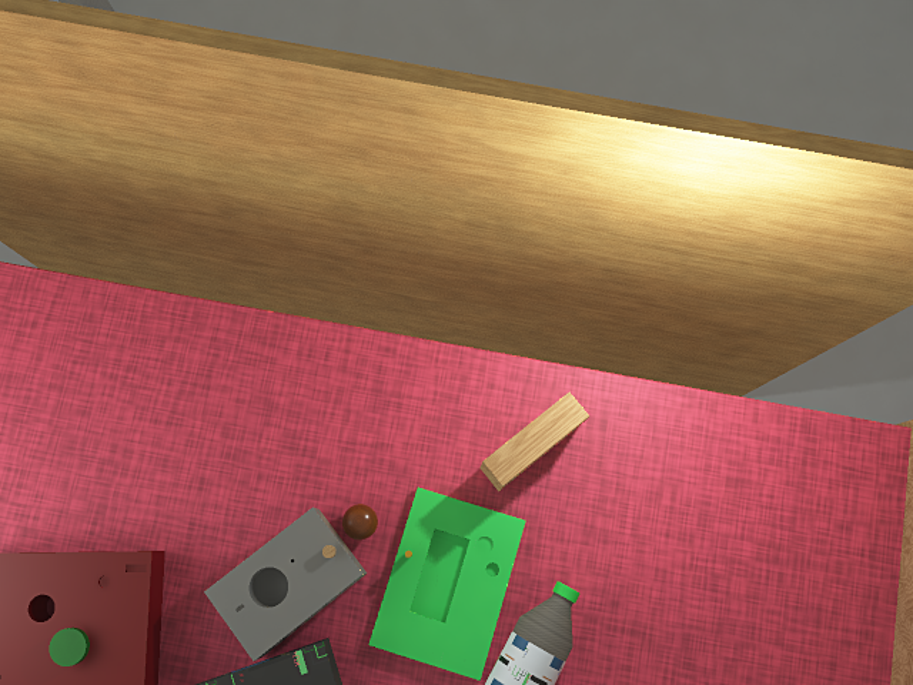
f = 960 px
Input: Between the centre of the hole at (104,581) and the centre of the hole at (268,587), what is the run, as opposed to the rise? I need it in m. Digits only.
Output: 0.191
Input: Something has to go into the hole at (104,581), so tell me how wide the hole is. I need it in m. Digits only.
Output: 0.013
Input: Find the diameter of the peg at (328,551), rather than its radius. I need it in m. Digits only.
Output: 0.015
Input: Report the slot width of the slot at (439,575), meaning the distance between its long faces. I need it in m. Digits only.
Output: 0.045
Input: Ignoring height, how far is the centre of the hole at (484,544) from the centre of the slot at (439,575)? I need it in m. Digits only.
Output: 0.065
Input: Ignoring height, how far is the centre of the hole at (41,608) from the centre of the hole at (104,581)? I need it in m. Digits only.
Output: 0.075
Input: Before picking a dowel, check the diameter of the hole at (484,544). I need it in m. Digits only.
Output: 0.020
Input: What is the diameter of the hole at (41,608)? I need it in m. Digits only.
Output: 0.031
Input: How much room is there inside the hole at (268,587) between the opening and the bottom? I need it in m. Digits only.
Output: 0.025
